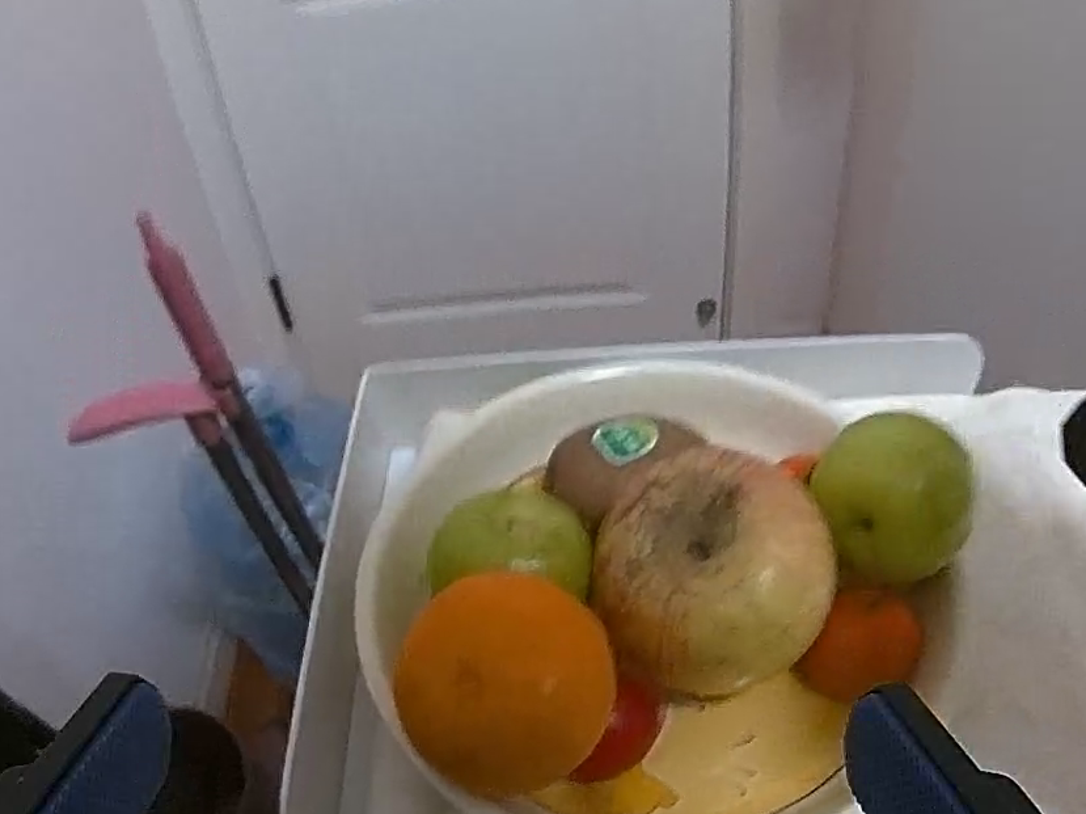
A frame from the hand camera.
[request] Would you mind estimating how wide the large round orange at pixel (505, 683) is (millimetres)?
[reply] about 55 millimetres
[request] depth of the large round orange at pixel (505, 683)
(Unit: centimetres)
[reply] about 18.6 centimetres
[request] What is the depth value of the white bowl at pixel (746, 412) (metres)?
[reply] about 0.308 metres
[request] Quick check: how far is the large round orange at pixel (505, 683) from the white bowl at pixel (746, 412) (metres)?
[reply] about 0.169 metres
